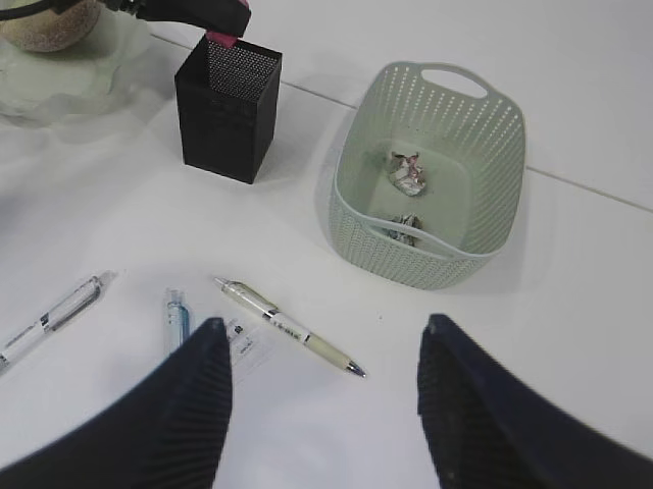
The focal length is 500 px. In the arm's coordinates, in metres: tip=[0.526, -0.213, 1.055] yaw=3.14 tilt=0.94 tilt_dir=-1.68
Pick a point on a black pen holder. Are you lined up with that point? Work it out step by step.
Black pen holder: pixel (225, 145)
Spot straight below the gripper: (259, 447)
Offset right in the picture ≈ -0.044 m
Offset up in the picture ≈ 0.253 m
Picture right, in the arm's axes = (cos(yaw), sin(yaw)) = (cos(3.14), sin(3.14)) = (-1.000, 0.002)
Picture up, in the arm's axes = (-sin(yaw), cos(yaw)) = (-0.002, -1.000)
Move = offset right × picture right + offset up × picture up = -0.044 × (-1.000, 0.002) + 0.253 × (-0.002, -1.000) = (0.043, -0.253) m
Target = tip + move = (0.526, -0.213) + (0.043, -0.253) = (0.569, -0.466) m
Distance to move = √(0.043² + (-0.253)²) = 0.257 m
Lined up (within 0.02 m)? 0.257 ≥ 0.02, so no
